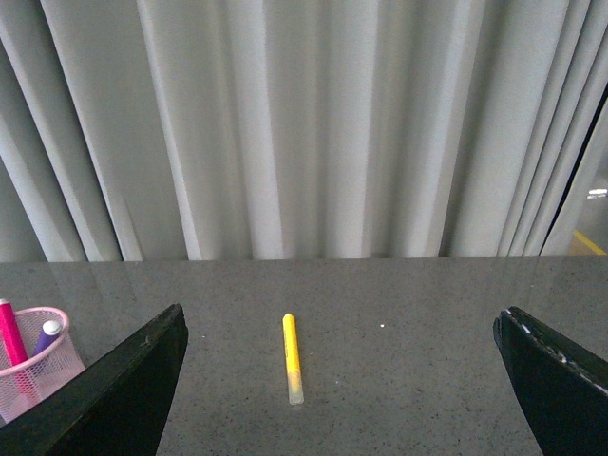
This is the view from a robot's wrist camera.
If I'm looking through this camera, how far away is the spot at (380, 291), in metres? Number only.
0.581
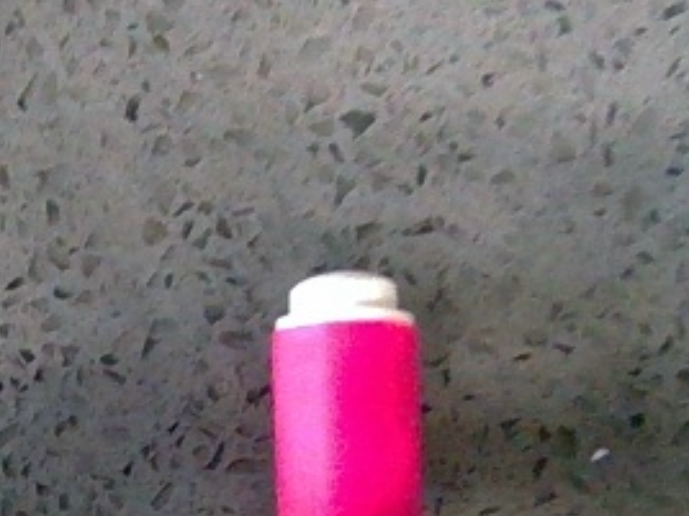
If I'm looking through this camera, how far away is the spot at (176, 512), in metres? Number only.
0.113
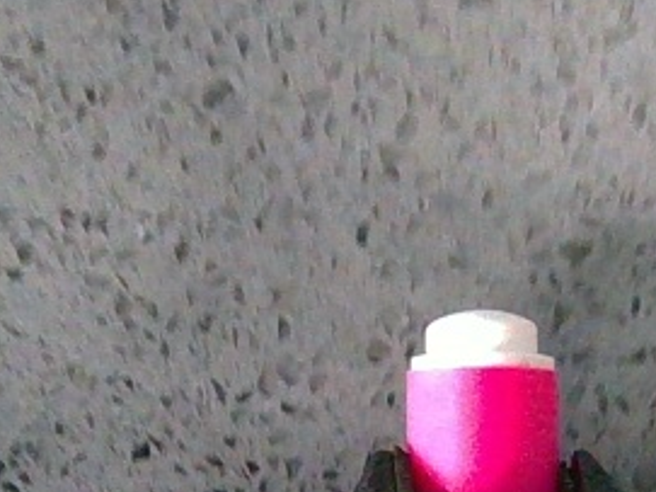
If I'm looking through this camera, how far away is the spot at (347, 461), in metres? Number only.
0.115
